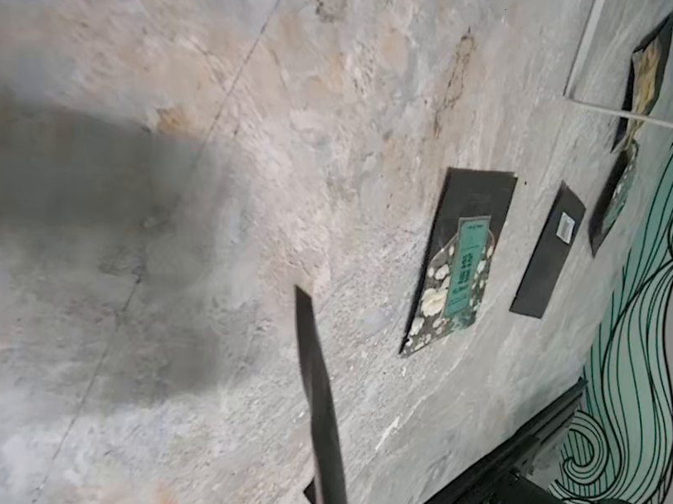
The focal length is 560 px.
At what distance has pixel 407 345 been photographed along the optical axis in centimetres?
27.3

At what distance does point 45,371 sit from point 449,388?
10.33 inches

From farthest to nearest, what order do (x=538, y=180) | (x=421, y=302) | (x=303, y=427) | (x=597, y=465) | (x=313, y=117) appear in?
1. (x=597, y=465)
2. (x=538, y=180)
3. (x=421, y=302)
4. (x=303, y=427)
5. (x=313, y=117)

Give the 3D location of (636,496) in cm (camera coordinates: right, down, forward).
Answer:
(40.9, 31.4, 72.7)

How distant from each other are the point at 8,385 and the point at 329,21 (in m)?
0.123

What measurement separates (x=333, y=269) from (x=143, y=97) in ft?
0.316

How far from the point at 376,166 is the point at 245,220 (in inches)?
2.45

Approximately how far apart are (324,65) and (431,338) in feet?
0.511

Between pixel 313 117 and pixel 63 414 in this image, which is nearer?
pixel 63 414

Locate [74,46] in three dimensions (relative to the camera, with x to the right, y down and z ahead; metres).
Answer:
(-0.052, -0.038, 0.117)

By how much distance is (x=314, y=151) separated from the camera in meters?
0.180

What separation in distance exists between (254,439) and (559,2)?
24.2 cm

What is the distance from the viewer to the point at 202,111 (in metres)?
0.145

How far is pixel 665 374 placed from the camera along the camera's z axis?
70.6 cm

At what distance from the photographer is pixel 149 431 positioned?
164 millimetres

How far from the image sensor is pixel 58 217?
125 mm

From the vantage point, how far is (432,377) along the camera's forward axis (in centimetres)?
31.9

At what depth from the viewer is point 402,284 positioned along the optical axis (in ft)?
0.832

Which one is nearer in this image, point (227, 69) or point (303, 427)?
point (227, 69)

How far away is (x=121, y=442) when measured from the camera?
15.7 cm

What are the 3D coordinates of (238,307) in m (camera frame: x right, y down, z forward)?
(-0.031, 0.017, 0.177)

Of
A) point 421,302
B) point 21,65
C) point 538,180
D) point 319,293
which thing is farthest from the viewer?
point 538,180

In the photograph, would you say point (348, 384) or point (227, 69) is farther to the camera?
point (348, 384)
